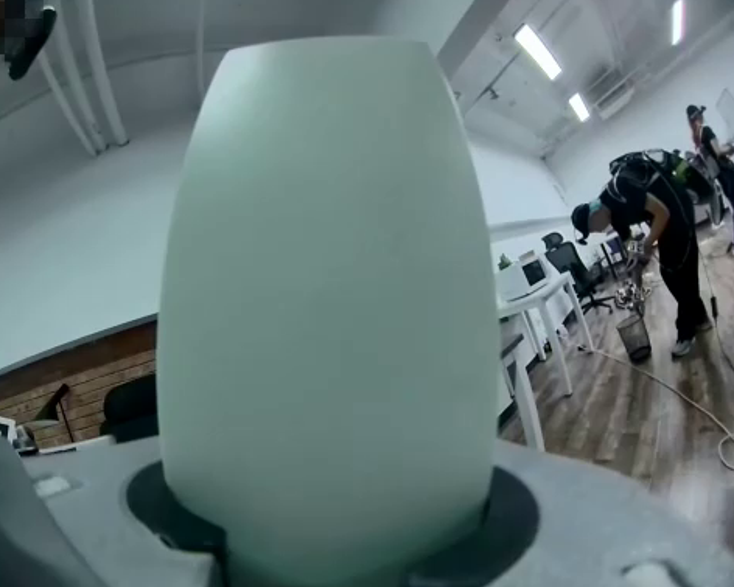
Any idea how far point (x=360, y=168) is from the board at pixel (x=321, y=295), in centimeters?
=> My estimate is 4.1 centimetres.
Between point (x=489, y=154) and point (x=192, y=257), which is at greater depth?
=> Probably point (x=489, y=154).
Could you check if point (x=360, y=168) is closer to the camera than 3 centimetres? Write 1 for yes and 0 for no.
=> 0
